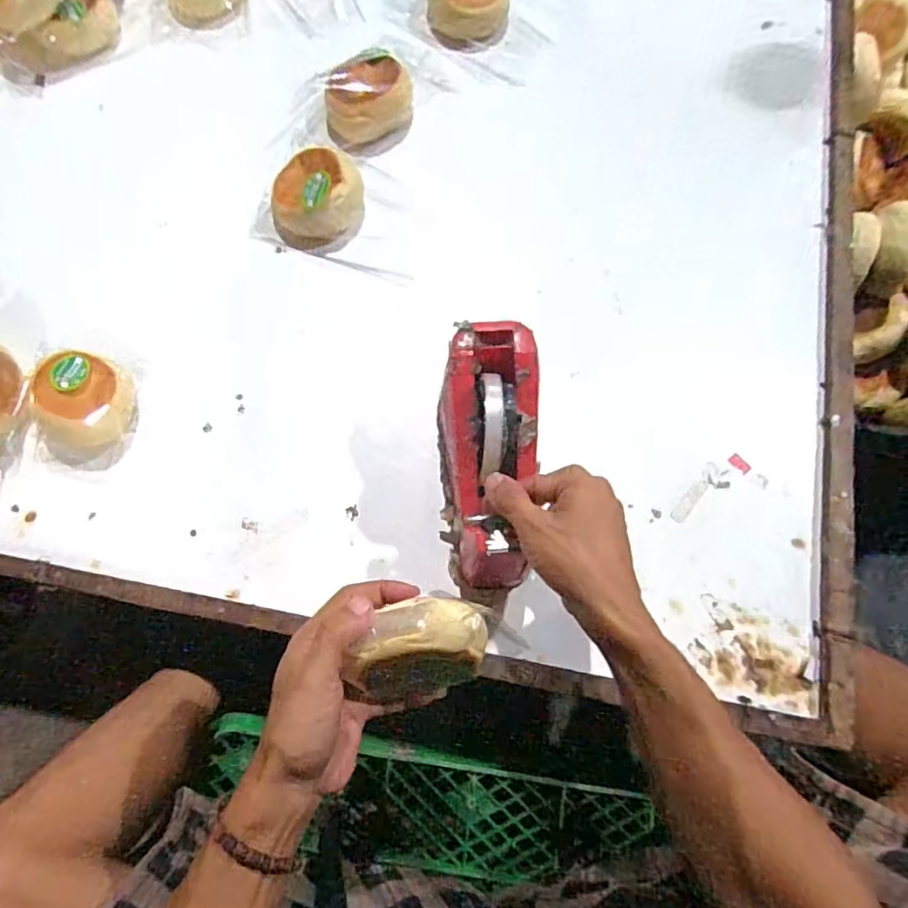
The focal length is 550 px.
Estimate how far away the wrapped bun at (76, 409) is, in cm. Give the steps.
Edge pixels: (82, 350), (82, 468)
Actual span ≈ 11.0 cm
Span in pixels = 468 - 350 = 118 px
Depth = focal length · actual span / span in pixels = 550 · 11.0 / 118 = 51.3 cm
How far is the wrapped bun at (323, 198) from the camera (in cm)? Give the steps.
Edge pixels: (313, 146), (313, 250)
Actual span ≈ 10.7 cm
Span in pixels = 250 - 146 = 104 px
Depth = focal length · actual span / span in pixels = 550 · 10.7 / 104 = 56.6 cm
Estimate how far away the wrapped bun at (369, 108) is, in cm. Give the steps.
Edge pixels: (364, 52), (364, 150)
Actual span ≈ 10.5 cm
Span in pixels = 150 - 52 = 98 px
Depth = focal length · actual span / span in pixels = 550 · 10.5 / 98 = 58.9 cm
